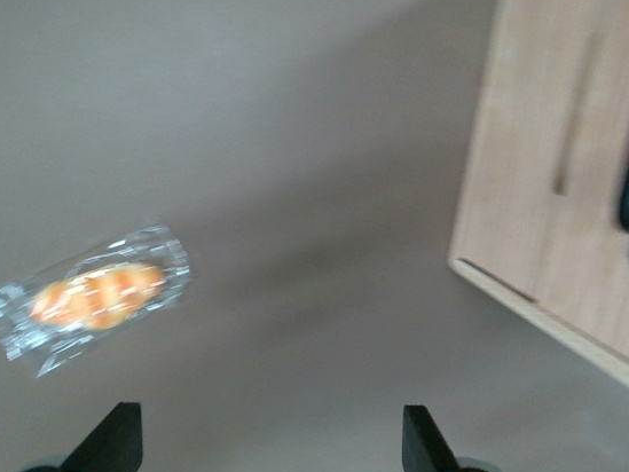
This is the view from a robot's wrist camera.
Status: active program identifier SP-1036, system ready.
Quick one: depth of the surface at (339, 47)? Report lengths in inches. Looks like 17.7 in.
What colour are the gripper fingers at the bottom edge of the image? Black
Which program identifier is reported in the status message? SP-1036
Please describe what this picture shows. The picture shows a bread-like item in clear plastic packaging on a plain grey surface, with part of a light wooden object at the right and two dark gripper fingers at the bottom edge.
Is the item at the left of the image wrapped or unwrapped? Wrapped
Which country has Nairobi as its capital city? Kenya
